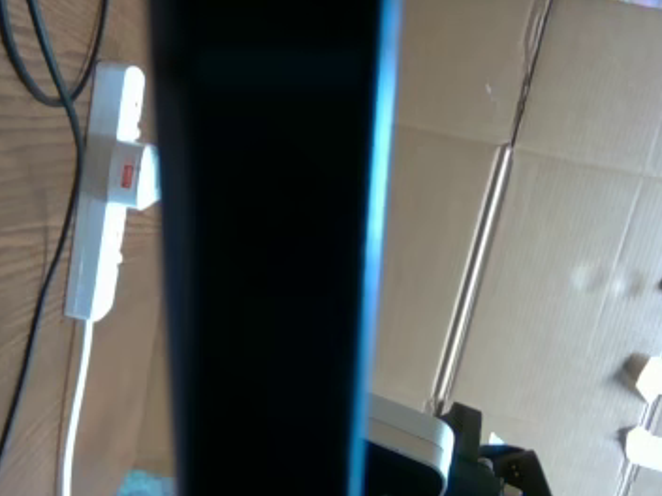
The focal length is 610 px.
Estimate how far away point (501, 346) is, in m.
0.906
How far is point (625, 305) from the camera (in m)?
0.876
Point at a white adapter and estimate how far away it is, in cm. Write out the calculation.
Pixel: (119, 183)
Endpoints: (101, 316), (135, 69)
Size in the image = √((135 − 101)² + (316 − 69)²) = 249 px
Real size ≈ 20.2 cm
Depth = focal length × real size ÷ size in the image = 610 × 20.2 ÷ 249 = 49.5 cm
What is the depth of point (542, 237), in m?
0.867
